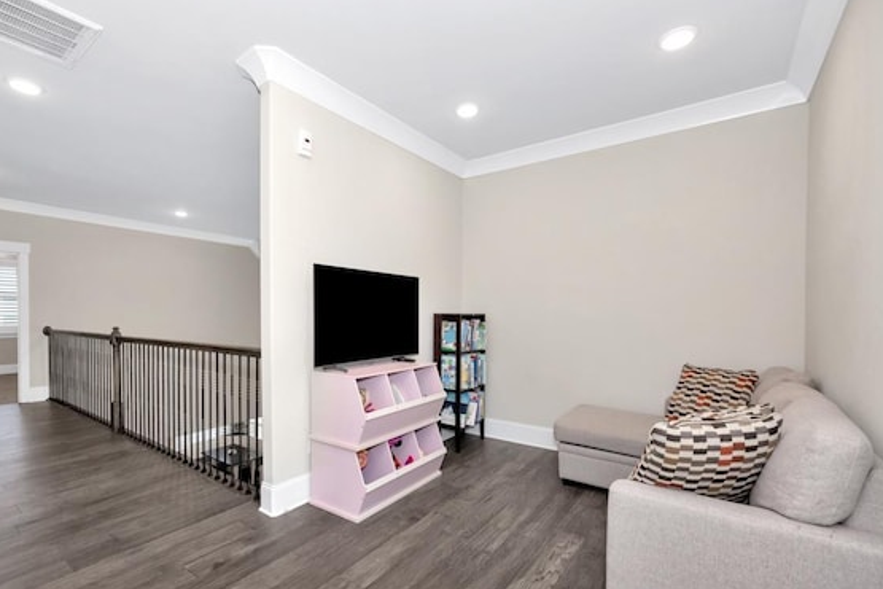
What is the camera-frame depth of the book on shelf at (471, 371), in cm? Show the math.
Edges: (473, 353), (473, 389)
True size parallel to the image plane: about 32.5 cm
Apparent size = 389 - 353 = 36 px
Focal length: about 410 px
Depth = focal length * true size / apparent size = 410 * 32.5 / 36 = 370.1 cm
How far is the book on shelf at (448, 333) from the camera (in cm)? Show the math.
Edges: (448, 319), (448, 352)
True size parallel to the image plane: about 28.6 cm
Apparent size = 352 - 319 = 33 px
Depth = focal length * true size / apparent size = 410 * 28.6 / 33 = 355.3 cm
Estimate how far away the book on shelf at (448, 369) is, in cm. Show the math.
Edges: (447, 354), (447, 389)
True size parallel to the image plane: about 30.8 cm
Apparent size = 389 - 354 = 35 px
Depth = focal length * true size / apparent size = 410 * 30.8 / 35 = 360.8 cm
